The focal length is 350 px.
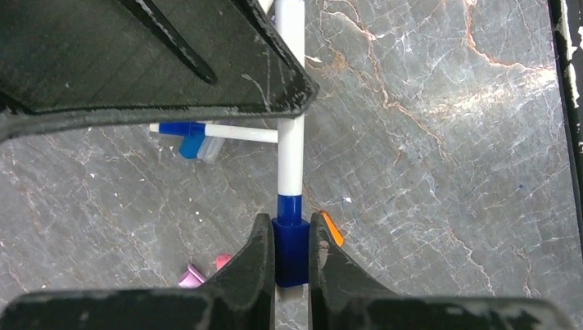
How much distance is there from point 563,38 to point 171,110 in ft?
0.837

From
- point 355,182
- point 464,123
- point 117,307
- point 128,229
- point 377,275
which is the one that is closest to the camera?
point 117,307

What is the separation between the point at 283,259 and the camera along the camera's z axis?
0.096 m

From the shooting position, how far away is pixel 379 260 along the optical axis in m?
0.296

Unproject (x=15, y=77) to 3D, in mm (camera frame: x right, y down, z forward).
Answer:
(-56, -18, 72)

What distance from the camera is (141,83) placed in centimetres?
8.6

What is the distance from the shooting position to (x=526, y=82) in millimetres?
236

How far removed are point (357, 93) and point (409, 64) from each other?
41 mm

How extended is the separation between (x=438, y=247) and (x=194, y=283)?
0.214 m

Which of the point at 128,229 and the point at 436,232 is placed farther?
the point at 128,229

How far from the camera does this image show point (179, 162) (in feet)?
0.981

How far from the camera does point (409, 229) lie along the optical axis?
0.283 m

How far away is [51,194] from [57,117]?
1.038 ft

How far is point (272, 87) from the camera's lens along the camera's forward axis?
10.5cm

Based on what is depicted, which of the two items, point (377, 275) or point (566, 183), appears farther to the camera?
point (377, 275)

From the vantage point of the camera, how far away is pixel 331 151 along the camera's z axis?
27.4 centimetres

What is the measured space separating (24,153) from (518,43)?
1.335 feet

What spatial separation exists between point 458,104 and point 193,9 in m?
0.213

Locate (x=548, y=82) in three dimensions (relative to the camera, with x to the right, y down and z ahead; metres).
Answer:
(0.173, -0.056, 0.234)

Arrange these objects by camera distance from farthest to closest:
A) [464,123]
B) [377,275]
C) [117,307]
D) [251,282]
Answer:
[377,275] > [464,123] > [251,282] > [117,307]

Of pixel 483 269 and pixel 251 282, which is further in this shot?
pixel 483 269

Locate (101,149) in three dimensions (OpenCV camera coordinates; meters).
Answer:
(-0.163, -0.013, 0.308)

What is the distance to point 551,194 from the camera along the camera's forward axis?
10.06 inches
